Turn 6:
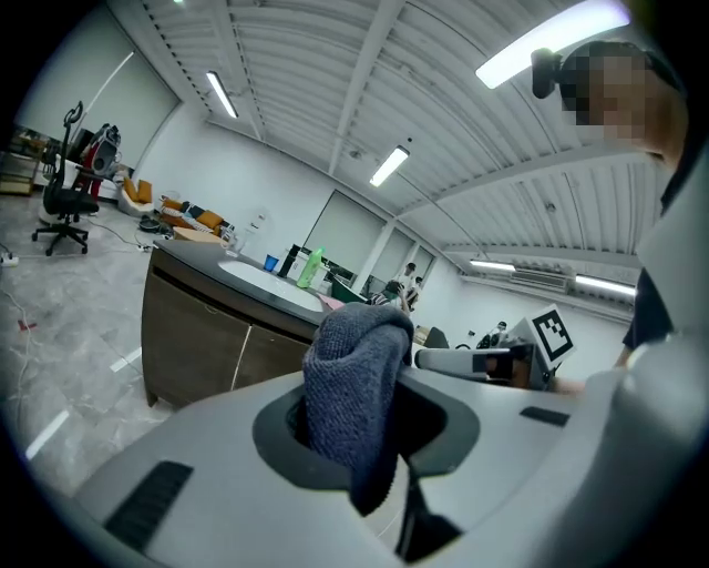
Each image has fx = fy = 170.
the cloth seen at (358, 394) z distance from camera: 0.2 feet
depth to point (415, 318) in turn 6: 15.1 feet
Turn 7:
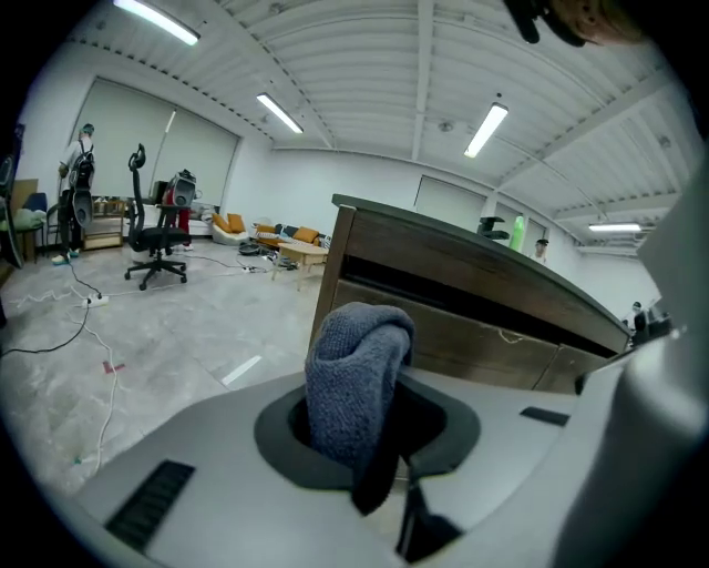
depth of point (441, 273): 0.6 feet
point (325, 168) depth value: 11.1 feet
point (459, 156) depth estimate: 7.9 feet
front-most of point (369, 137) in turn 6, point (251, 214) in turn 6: point (369, 137) in turn 6
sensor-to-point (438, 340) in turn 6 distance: 6.6 feet
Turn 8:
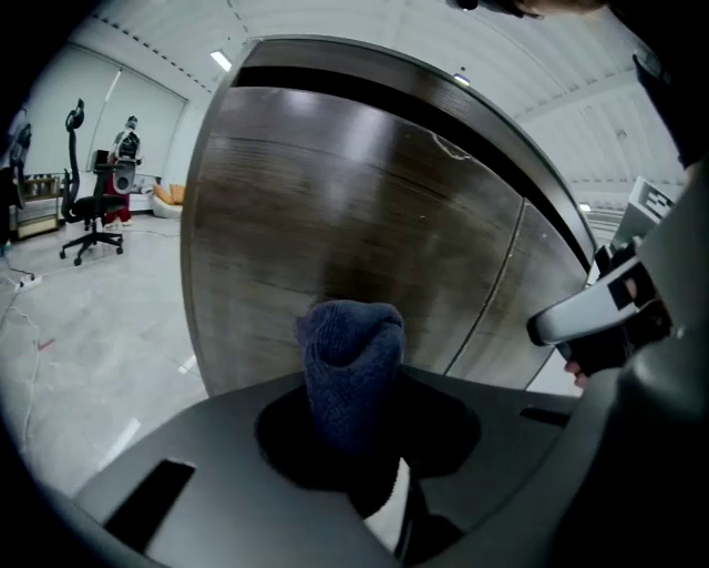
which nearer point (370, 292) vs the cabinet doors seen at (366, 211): the cabinet doors seen at (366, 211)
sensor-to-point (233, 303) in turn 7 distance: 3.9 feet
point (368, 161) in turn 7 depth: 10.5 feet
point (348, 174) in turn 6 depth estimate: 11.0 feet
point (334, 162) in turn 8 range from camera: 0.4 feet
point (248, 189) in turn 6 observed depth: 9.8 feet
